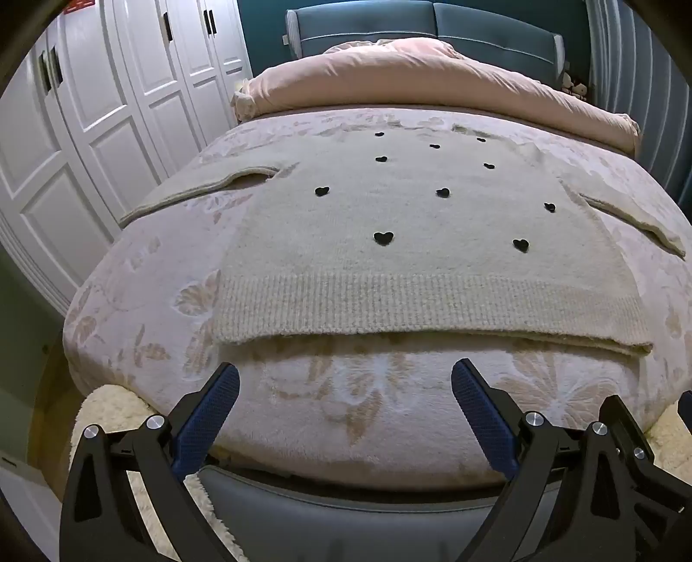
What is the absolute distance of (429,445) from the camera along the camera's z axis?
0.498 feet

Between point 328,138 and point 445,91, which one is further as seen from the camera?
point 445,91

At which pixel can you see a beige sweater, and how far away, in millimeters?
(414, 241), 273 millimeters

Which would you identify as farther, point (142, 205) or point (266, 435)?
point (142, 205)

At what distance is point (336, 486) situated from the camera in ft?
0.553

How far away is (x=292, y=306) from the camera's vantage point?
231 millimetres

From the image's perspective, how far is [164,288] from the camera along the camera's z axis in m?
0.264

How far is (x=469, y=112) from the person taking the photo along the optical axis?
0.624 meters

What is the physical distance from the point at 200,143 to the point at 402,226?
157.0cm

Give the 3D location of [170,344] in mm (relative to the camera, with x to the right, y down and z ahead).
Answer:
(-172, 53, 216)

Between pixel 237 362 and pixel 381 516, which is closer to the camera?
pixel 381 516

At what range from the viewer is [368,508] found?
15.2 centimetres

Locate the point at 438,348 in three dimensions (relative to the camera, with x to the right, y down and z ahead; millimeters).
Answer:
(71, 46, 197)

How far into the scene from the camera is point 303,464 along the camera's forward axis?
16.4cm

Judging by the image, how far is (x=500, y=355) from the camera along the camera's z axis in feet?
0.610

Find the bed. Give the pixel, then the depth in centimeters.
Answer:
(143, 346), 22.0 centimeters

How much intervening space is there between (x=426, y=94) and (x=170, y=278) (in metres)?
0.843

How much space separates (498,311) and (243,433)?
23.0 cm

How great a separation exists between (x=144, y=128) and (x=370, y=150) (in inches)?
48.19
